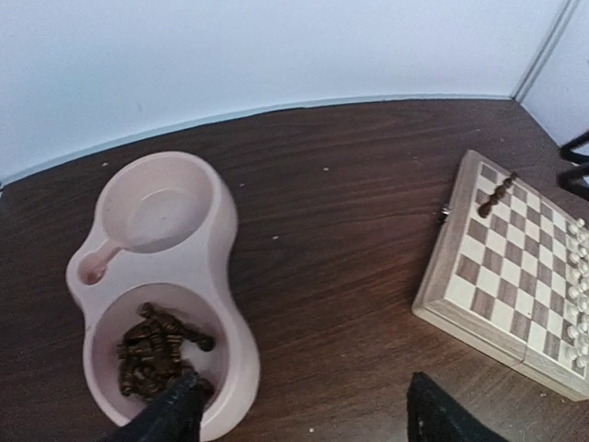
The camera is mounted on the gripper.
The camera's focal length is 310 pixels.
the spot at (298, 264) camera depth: 32.4 centimetres
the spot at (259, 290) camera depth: 30.5 centimetres
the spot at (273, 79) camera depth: 44.1 centimetres
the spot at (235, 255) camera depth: 32.2 centimetres
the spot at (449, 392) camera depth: 26.2 centimetres
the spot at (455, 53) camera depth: 49.7 centimetres
